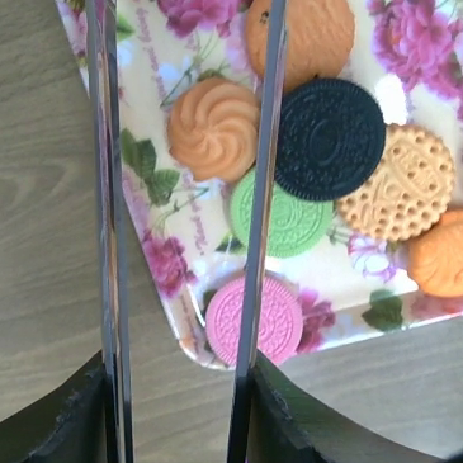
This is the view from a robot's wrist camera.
1. I want to add a text label beside the pink cookie seen at (x=279, y=319) on its side away from the gripper. Should it go to the left or right of the pink cookie seen at (x=279, y=319)?
A) left
B) right
B) right
2. With y measured upward from the image's bottom edge, is the y of the pink cookie seen at (x=279, y=319) less than the y of the black cookie seen at (x=330, y=145)?
A) yes
B) no
A) yes
